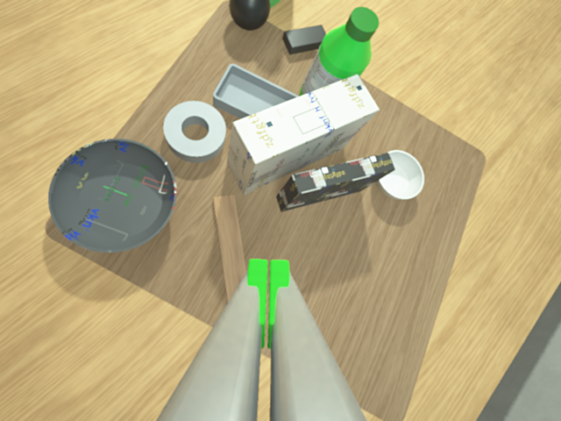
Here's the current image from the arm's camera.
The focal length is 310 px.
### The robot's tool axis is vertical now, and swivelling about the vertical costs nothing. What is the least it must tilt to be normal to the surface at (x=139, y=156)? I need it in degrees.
53

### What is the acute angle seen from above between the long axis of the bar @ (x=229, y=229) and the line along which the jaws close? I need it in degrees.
78

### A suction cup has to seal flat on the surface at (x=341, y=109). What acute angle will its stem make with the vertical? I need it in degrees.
0

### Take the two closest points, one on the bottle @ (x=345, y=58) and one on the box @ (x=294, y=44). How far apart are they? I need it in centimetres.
4

